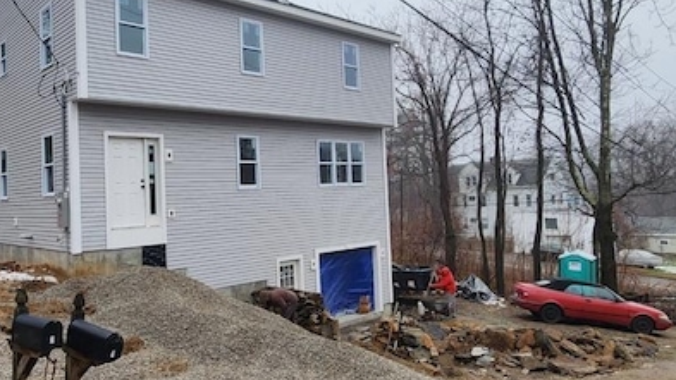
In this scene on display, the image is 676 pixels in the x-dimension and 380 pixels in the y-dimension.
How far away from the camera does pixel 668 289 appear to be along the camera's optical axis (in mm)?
32169

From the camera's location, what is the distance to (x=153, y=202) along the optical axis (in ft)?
42.3

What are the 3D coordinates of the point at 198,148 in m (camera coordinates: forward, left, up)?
(13.75, 3.16, 0.94)

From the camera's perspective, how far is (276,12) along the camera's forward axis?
15481 millimetres

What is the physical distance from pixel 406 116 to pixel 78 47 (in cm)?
2371

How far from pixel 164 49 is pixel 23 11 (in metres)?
3.79

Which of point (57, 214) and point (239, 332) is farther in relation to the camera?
point (57, 214)

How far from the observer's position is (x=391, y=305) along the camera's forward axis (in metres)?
19.4

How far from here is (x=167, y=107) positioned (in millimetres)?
12867

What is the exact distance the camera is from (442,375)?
1123 cm

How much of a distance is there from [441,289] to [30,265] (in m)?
12.4

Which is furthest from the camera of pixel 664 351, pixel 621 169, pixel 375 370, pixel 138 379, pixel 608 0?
pixel 621 169

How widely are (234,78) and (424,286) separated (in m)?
9.93

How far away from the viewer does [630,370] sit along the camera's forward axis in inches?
549

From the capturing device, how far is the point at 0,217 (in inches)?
575

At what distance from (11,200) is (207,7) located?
651 cm

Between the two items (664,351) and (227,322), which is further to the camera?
(664,351)

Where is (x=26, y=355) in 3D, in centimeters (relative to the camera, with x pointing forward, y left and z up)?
(412, 213, -113)

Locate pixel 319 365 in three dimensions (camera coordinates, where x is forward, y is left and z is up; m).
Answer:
(8.35, 0.27, -2.31)

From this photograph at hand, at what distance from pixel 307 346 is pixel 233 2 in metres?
8.78

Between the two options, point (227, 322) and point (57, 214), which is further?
point (57, 214)

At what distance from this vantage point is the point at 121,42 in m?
12.1

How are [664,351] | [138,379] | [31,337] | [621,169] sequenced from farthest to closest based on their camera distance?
1. [621,169]
2. [664,351]
3. [138,379]
4. [31,337]
